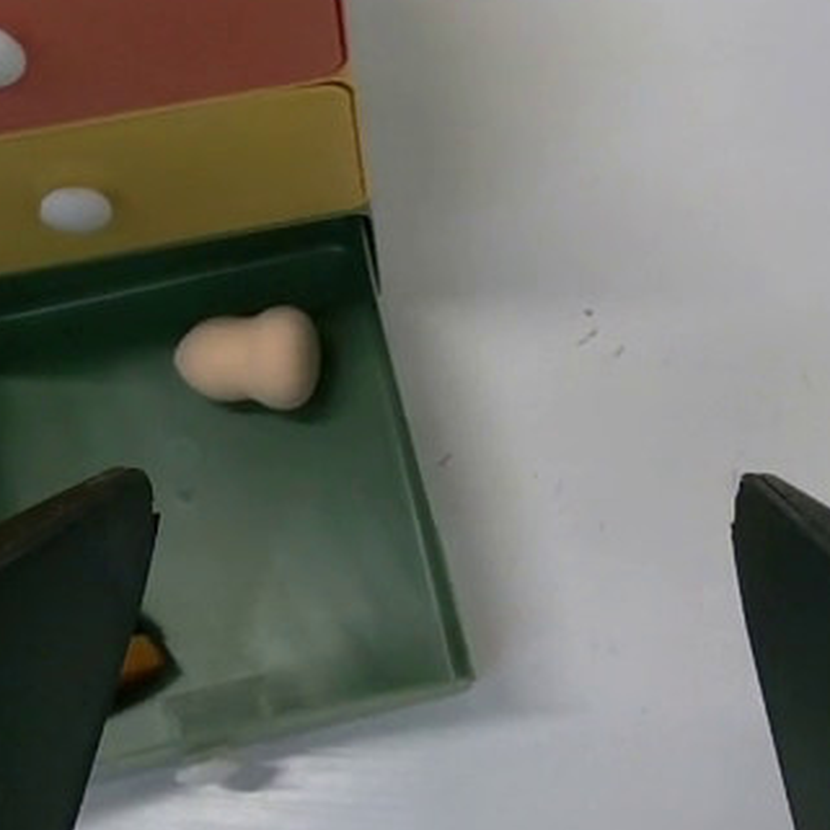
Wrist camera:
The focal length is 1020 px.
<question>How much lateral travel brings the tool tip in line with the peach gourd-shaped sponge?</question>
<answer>Left: 8.4 cm.</answer>
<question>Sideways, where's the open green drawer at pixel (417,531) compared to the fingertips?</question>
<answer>Left: 1.9 cm.</answer>
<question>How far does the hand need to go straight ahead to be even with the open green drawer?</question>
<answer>12.4 cm.</answer>
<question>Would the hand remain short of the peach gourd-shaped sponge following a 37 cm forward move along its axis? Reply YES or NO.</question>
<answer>NO.</answer>
